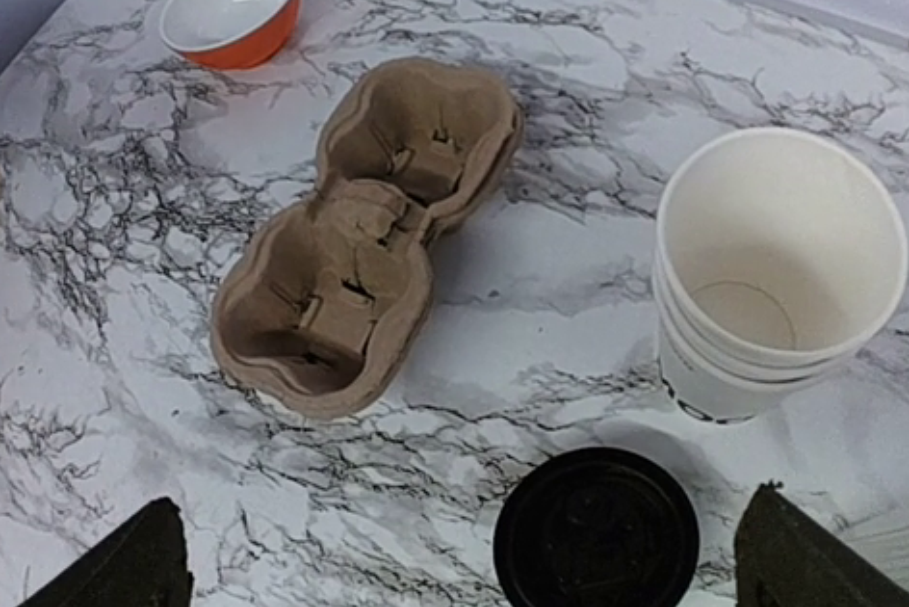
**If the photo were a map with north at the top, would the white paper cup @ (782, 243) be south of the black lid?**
no

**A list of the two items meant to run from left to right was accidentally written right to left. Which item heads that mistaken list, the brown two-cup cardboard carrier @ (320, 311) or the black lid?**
the black lid

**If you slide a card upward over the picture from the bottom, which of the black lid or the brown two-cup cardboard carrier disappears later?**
the brown two-cup cardboard carrier

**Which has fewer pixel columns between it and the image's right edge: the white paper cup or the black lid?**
the white paper cup

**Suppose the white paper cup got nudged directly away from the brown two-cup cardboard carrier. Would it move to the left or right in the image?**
right

